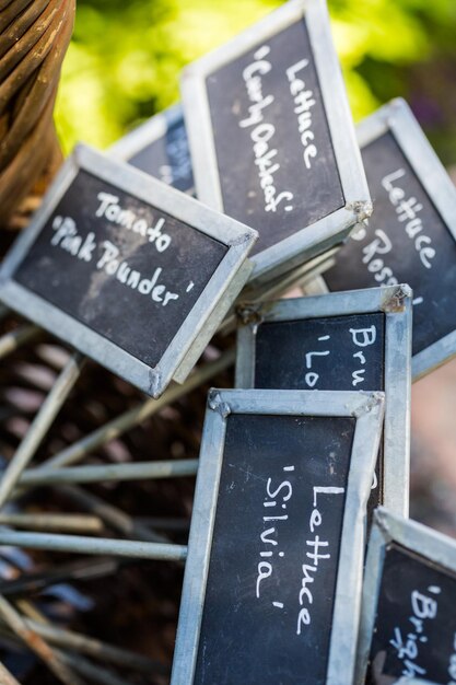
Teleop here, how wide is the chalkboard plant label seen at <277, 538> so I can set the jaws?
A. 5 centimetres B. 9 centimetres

A

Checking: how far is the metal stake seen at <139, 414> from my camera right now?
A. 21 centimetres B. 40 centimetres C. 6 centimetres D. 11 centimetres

B

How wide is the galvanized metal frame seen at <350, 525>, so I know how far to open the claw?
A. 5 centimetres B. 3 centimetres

A

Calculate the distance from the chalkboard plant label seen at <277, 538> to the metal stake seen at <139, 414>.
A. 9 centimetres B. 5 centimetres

A

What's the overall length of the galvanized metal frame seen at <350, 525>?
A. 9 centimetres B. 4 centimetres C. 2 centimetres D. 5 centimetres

A

